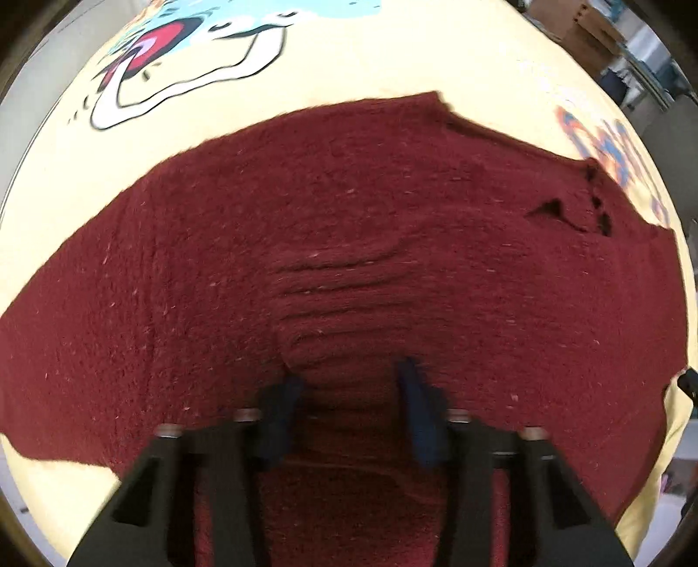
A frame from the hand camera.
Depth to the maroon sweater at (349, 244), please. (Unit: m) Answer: It's 0.095m away.
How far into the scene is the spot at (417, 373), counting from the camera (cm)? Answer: It's roughly 8.8cm from the lens.
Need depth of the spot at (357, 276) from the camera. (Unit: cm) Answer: The depth is 9.4cm.
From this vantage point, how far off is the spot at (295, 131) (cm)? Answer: The spot at (295, 131) sits about 9.5cm away.
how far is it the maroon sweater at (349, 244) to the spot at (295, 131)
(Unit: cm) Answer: 5.4cm
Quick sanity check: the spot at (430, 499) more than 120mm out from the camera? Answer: no
